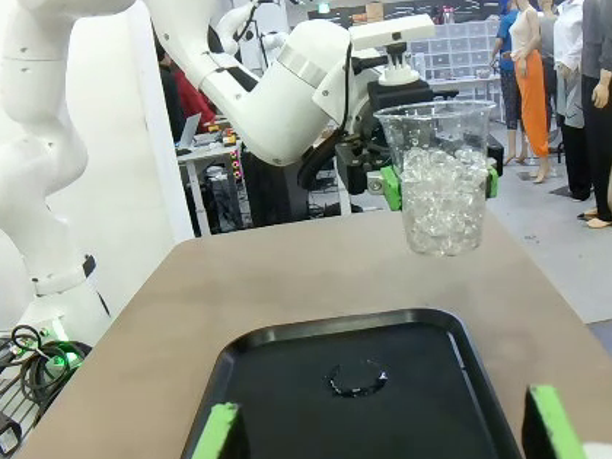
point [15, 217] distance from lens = 75.2 centimetres.
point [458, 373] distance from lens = 44.6 centimetres.
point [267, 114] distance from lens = 61.8 centimetres.
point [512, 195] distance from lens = 384.6 centimetres.
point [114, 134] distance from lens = 182.1 centimetres.
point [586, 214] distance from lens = 313.5 centimetres.
